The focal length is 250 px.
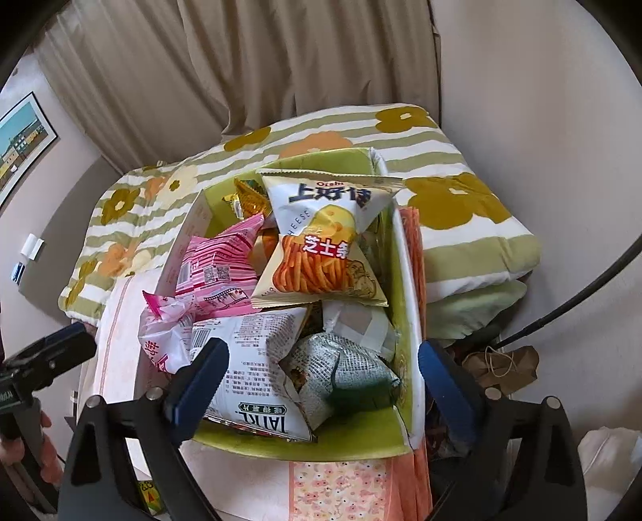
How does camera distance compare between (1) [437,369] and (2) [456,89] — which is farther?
(2) [456,89]

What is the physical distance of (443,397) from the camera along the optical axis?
3.07 inches

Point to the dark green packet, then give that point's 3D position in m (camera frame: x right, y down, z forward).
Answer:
(353,385), at (0.025, 0.087, 0.177)

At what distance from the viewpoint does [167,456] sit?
4.1cm

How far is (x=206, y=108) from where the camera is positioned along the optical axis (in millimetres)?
1073

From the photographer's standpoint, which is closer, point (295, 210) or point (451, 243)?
point (295, 210)

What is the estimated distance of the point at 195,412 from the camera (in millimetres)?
71

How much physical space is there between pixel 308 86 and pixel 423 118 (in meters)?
0.621

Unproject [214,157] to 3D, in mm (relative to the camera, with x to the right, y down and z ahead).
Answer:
(-535, -584, 1050)

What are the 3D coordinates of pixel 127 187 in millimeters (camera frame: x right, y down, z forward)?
(-1191, -532, 1101)

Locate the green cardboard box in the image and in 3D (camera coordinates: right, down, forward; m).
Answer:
(405, 281), at (0.059, 0.005, 0.165)

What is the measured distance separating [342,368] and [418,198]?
49.0cm

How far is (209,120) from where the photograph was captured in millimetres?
1145

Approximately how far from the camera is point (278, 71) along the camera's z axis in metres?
0.937

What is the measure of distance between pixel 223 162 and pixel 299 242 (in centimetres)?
107.2

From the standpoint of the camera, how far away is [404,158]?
0.697 metres

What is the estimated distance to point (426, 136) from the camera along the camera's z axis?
0.723 meters

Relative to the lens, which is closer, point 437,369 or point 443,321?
point 437,369

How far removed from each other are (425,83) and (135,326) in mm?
1465
